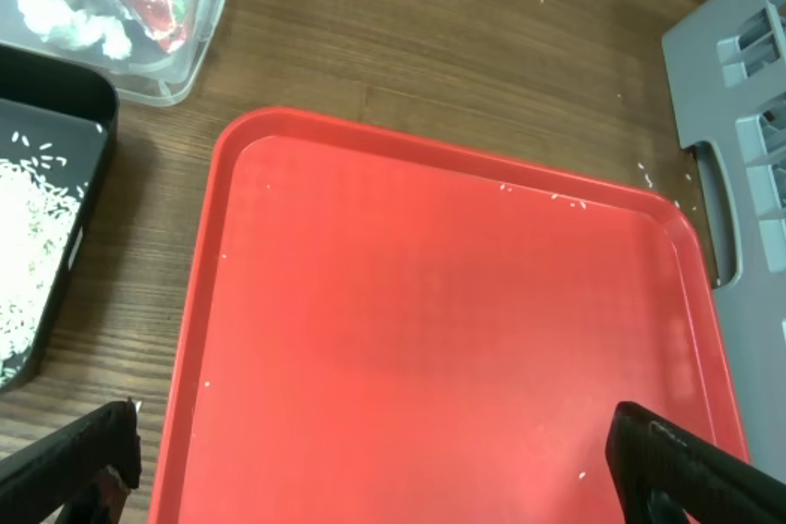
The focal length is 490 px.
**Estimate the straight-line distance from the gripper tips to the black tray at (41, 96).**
About 30.4 centimeters straight-line.

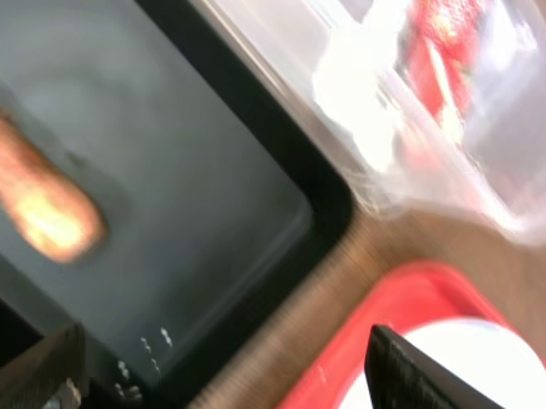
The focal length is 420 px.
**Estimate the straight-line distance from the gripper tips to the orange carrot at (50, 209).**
About 13.6 centimeters straight-line.

